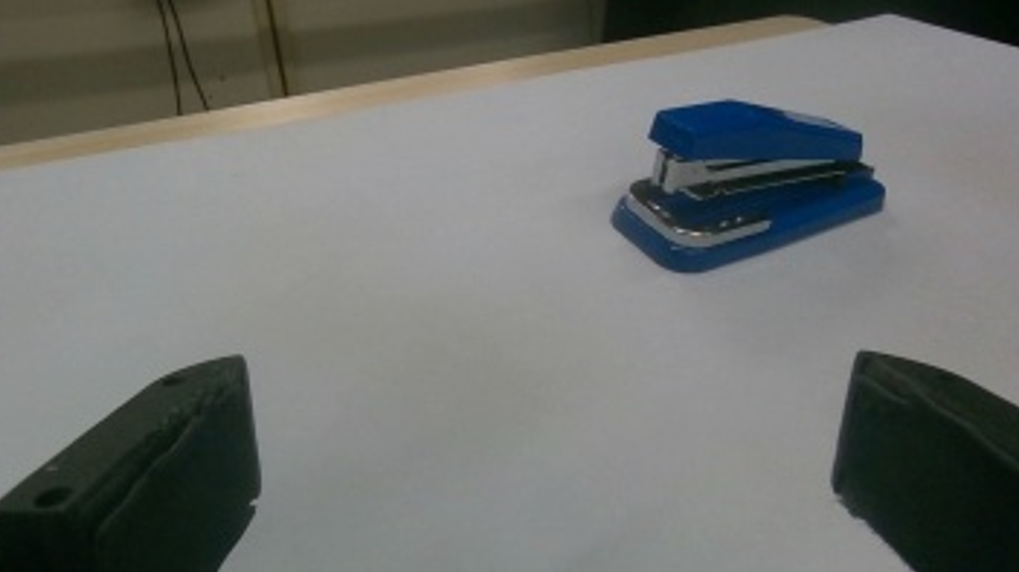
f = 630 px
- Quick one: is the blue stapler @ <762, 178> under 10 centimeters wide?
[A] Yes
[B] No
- [A] Yes
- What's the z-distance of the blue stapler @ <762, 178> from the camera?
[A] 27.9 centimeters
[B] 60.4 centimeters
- [A] 27.9 centimeters
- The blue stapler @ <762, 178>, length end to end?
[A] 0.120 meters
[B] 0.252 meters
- [A] 0.120 meters
